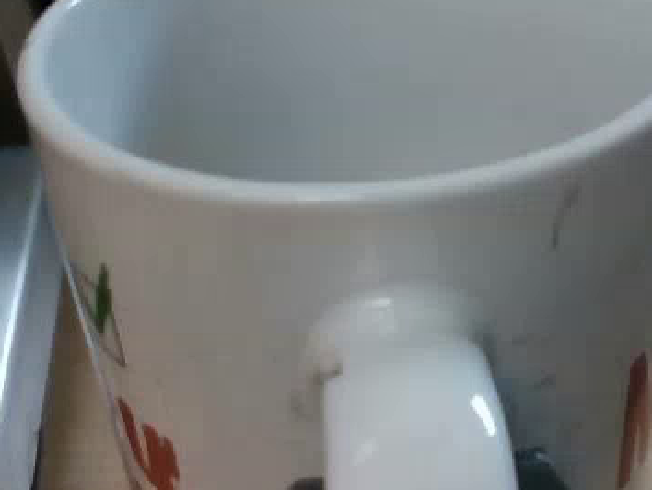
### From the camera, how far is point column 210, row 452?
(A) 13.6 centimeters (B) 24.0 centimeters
(A) 13.6 centimeters

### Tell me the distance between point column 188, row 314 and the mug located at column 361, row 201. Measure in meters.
0.025 meters

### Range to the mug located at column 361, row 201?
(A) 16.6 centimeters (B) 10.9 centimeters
(B) 10.9 centimeters

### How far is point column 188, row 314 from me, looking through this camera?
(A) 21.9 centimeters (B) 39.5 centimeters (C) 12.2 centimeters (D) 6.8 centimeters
(C) 12.2 centimeters

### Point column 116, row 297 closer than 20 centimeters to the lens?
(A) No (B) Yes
(B) Yes

